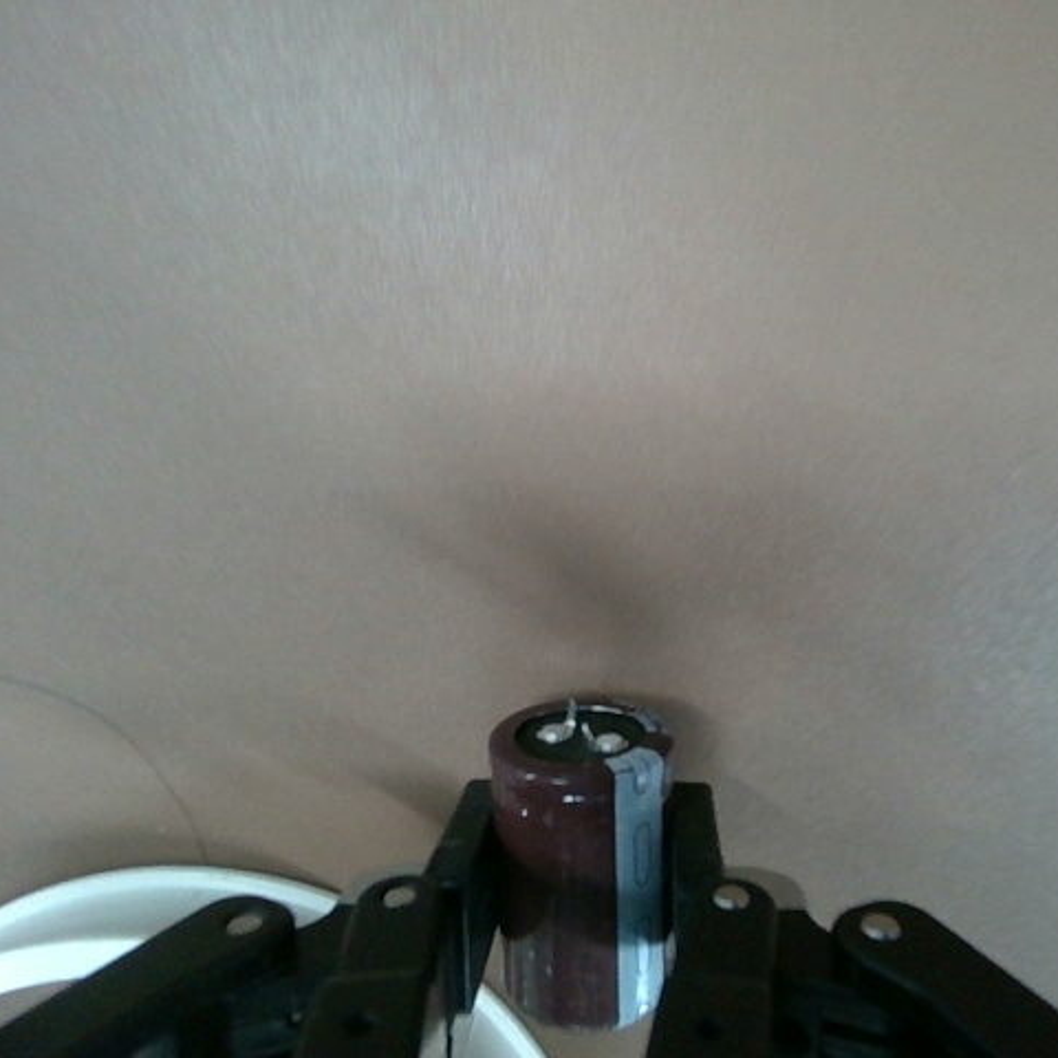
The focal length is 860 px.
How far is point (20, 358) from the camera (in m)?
0.151
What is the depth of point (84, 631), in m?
0.162
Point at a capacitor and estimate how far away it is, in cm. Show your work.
Position in the image: (580, 772)
Edges: (505, 862), (660, 862)
Span in pixels = 660 - 505 = 155 px
True span ≈ 2.5 cm
Depth = focal length · true span / span in pixels = 860 · 2.5 / 155 = 13.9 cm
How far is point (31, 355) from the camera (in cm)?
15.1
